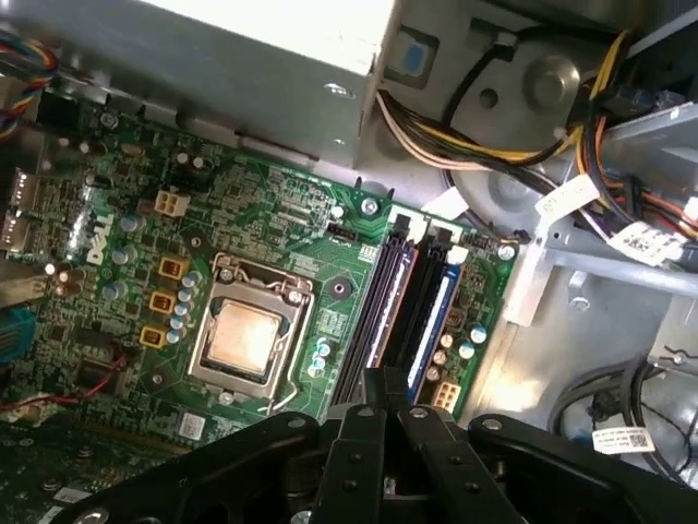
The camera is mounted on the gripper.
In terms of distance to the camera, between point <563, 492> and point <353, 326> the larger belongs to point <353, 326>.
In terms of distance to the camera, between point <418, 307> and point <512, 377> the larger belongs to point <512, 377>.
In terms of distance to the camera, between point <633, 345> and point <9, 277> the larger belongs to point <633, 345>.
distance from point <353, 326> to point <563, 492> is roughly 0.135 m
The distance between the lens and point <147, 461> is 0.209 m.
